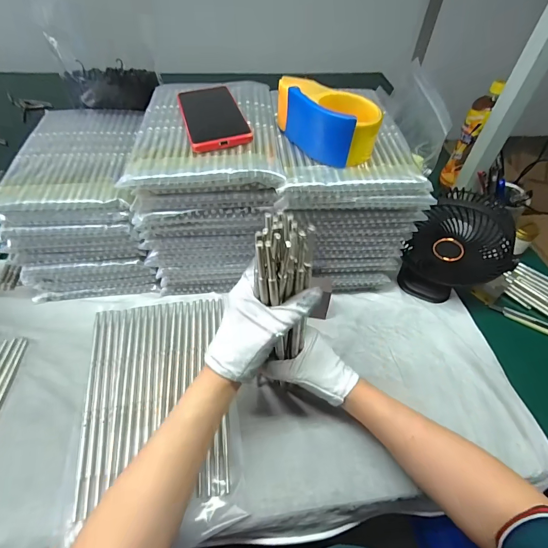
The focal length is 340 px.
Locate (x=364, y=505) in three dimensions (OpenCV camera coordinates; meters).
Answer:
(0.099, 0.255, 0.371)

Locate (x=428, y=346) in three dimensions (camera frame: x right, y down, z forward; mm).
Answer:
(228, 107, 499)

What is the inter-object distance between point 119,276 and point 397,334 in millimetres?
433

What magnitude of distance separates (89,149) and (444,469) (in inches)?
23.75

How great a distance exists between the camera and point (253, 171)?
38.4cm

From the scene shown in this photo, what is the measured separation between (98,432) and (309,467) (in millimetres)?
250

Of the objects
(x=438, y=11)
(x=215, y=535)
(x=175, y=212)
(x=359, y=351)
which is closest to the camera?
(x=215, y=535)

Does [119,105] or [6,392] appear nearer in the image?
[6,392]

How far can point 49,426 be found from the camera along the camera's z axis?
0.396 metres

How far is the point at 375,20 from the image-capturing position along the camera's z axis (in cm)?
75.3

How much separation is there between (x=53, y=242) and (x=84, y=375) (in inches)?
7.30

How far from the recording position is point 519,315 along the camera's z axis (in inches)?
21.43

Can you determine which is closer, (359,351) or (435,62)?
(359,351)

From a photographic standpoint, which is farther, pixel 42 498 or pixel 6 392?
pixel 6 392

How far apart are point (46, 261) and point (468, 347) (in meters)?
0.620

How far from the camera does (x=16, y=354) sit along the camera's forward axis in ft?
1.528

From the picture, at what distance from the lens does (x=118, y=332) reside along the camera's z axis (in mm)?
490

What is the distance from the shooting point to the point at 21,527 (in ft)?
1.094

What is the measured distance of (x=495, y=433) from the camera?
421mm

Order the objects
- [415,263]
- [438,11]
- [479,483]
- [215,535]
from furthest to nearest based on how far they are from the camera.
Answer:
[438,11] > [415,263] > [215,535] > [479,483]

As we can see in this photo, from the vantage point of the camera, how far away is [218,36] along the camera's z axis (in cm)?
79.6

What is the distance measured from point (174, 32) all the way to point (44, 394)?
763mm

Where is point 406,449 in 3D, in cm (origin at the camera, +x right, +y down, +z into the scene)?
(13.7, 18.1, 34.9)
